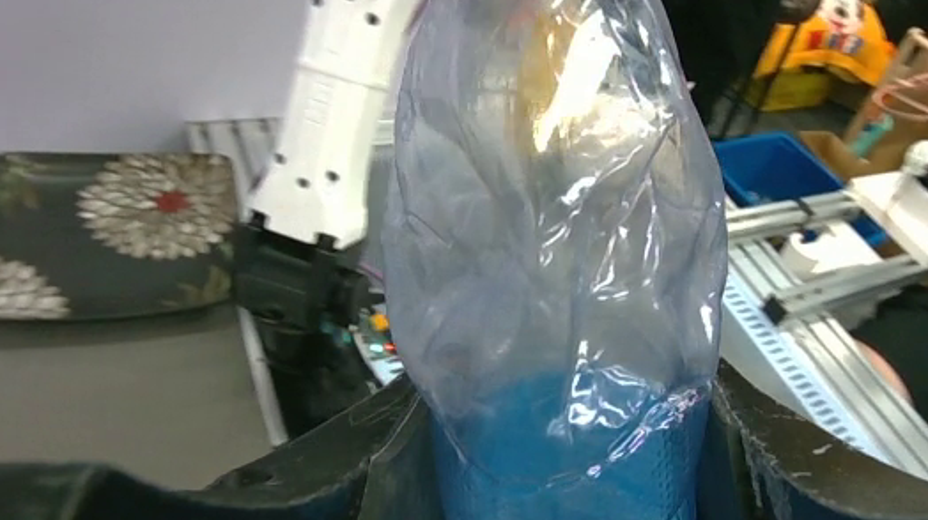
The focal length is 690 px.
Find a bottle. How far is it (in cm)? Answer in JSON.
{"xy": [553, 244], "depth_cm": 8.8}
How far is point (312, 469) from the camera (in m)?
0.08
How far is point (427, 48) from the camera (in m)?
0.10
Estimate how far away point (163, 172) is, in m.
0.65
